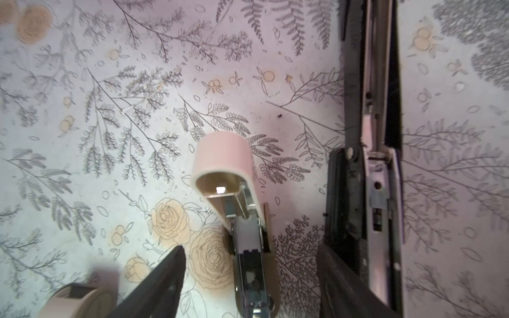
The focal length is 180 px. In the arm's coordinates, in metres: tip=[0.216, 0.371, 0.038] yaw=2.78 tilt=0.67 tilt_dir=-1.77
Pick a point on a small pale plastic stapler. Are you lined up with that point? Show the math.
Small pale plastic stapler: pixel (223, 154)
Going straight down, the gripper lands at: (250, 252)
Gap right in the image ≈ -0.004 m
Gap up in the image ≈ 0.044 m
Image right, in the arm's axes = (cos(yaw), sin(yaw)) = (cos(2.78), sin(2.78)) = (-0.935, 0.354)
Image up, in the arm's axes = (-sin(yaw), cos(yaw)) = (-0.354, -0.935)
Move = gap right × image right + gap up × image up = -0.004 × (-0.935, 0.354) + 0.044 × (-0.354, -0.935) = (-0.012, -0.043) m
Target = tip + move = (0.216, 0.371) + (-0.012, -0.043) = (0.204, 0.328) m
Distance to move = √((-0.012)² + (-0.043)²) = 0.045 m
Lined up (within 0.02 m)? 0.045 ≥ 0.02, so no
